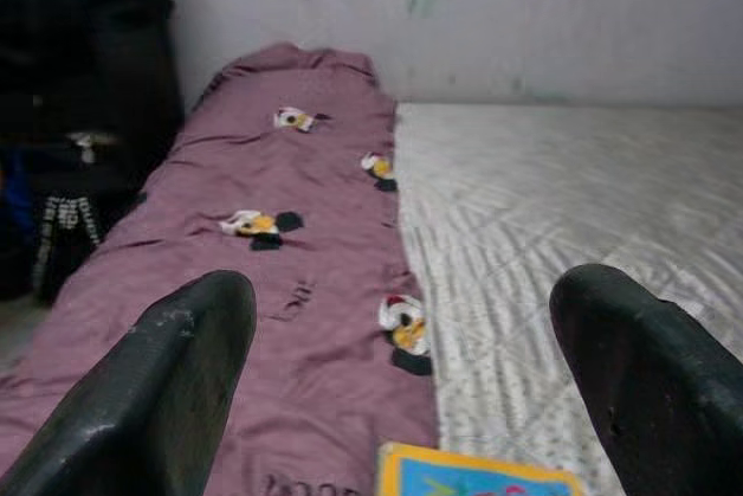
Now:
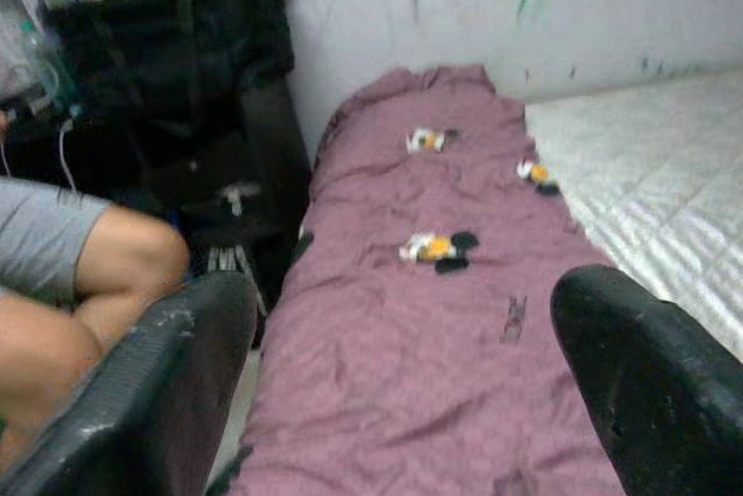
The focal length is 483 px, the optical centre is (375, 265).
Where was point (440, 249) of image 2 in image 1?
[262, 226]
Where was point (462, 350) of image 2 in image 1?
hidden
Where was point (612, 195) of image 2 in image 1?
[441, 199]
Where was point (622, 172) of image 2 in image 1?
[460, 180]
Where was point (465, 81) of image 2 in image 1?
[348, 67]
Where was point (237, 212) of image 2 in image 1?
[88, 160]
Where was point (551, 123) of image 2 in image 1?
[419, 124]
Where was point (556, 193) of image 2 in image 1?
[392, 189]
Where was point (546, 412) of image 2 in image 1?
[284, 388]
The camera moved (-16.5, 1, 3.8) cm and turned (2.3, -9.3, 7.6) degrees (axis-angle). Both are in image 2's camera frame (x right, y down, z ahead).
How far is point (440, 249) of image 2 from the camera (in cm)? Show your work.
Match in image 1: (262, 226)
Lens distortion: small
With the camera's turn undone = (262, 226) rotated by (-2.3, 9.3, -7.6) degrees = (340, 256)
Disparity in x = 340 - 440 = -100 px
Pixels from centre = 340 - 375 = -35 px
Depth = (focal length * move right - pixels from centre * move ahead) / disparity = (483 * (-16.5) - (-35) * 3.8) / (-100) = (-7969.5 - (-133)) / (-100) = -7836.5 / (-100) = 78.4 cm
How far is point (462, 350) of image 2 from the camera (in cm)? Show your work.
Match in image 1: hidden, so can't triangulate
Depth by eye ~ 58.3 cm
